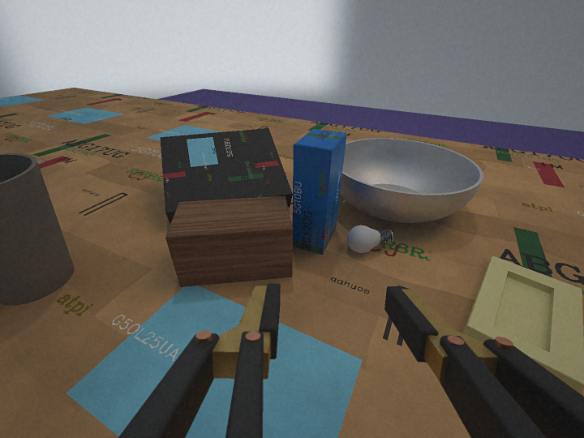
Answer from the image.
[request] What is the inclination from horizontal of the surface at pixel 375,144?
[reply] around 86 degrees
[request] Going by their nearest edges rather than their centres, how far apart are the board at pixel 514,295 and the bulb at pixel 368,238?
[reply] around 3 in
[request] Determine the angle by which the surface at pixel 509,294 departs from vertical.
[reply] around 90 degrees
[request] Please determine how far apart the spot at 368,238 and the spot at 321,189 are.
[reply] around 3 in
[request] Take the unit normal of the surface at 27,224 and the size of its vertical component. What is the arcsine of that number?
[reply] around 7 degrees
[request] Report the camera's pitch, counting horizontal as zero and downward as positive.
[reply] around 34 degrees
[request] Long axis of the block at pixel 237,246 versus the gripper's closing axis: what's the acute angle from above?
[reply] around 8 degrees
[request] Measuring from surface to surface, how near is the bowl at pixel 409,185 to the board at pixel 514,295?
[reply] around 2 in
